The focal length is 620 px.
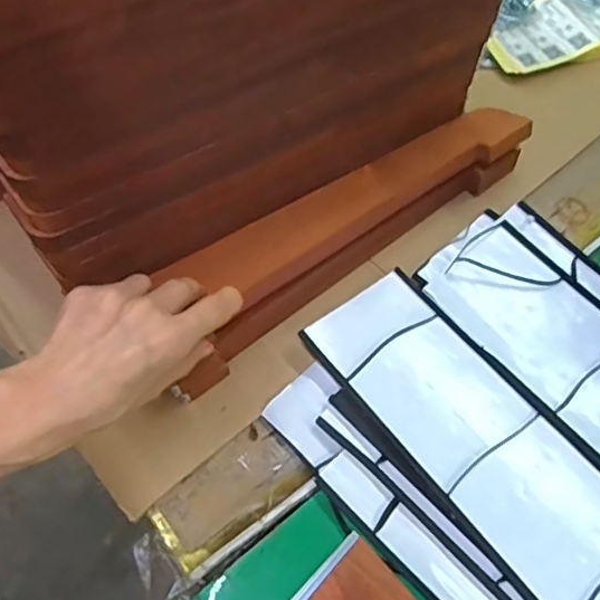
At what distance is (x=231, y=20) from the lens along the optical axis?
0.324 meters

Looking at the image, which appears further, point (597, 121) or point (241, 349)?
point (597, 121)

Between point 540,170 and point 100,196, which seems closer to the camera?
point 100,196

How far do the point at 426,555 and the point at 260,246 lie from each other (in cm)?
23.3

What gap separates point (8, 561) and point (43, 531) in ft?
0.212

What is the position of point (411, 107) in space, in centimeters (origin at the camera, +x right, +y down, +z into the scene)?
(8.6, -14.8, 47.7)

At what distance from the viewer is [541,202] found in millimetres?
542

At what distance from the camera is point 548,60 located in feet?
2.014

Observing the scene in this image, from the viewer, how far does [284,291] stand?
1.460 feet

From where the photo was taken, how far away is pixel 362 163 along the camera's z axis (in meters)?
0.495

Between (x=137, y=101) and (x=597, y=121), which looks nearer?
(x=137, y=101)

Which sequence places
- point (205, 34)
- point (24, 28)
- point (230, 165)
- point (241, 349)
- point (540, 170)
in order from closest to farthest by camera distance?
point (24, 28) → point (205, 34) → point (230, 165) → point (241, 349) → point (540, 170)

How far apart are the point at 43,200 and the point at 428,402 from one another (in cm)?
27.4

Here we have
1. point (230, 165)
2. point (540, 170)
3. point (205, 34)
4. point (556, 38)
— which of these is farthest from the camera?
point (556, 38)

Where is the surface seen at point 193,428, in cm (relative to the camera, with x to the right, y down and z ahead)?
(-7.3, 8.8, 43.1)

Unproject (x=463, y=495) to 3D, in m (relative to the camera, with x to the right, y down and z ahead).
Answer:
(0.103, 0.123, 0.394)

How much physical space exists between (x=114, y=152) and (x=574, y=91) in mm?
475

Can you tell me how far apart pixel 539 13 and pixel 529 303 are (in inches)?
13.82

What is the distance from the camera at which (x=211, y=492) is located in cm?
41.3

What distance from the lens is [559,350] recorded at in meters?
0.454

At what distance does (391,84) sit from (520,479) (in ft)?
0.923

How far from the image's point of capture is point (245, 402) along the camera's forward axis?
442 mm

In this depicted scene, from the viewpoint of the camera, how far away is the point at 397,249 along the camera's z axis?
512 mm
